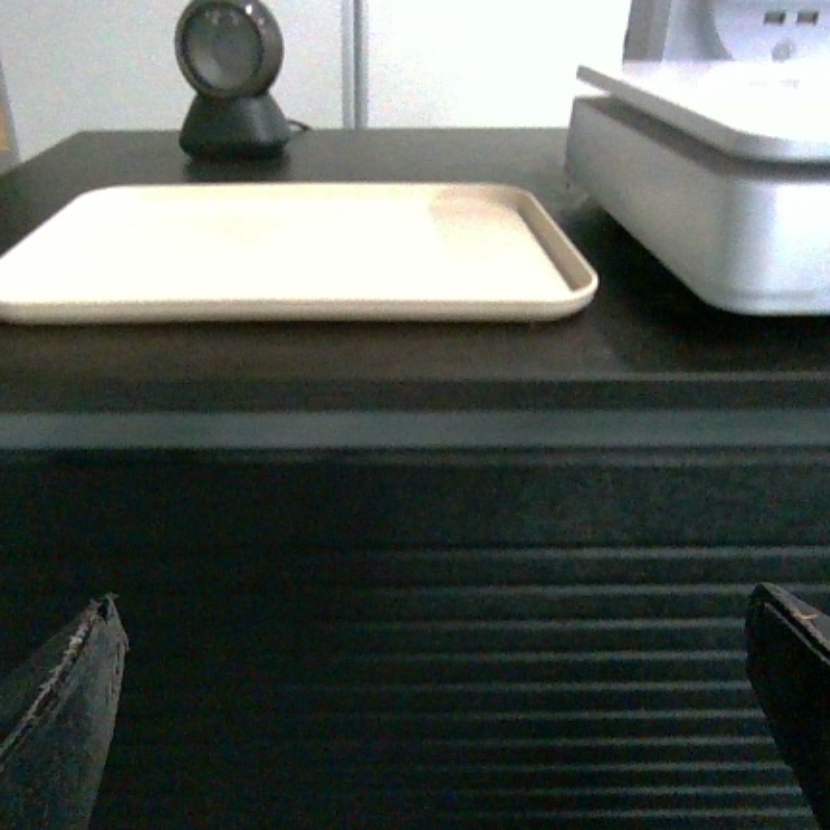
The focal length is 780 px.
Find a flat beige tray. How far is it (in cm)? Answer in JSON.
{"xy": [289, 250], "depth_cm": 45.4}
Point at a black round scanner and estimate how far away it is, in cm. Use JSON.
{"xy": [233, 72], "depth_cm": 66.2}
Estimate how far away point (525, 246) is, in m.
0.452
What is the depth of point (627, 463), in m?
0.325
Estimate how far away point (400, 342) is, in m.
0.341
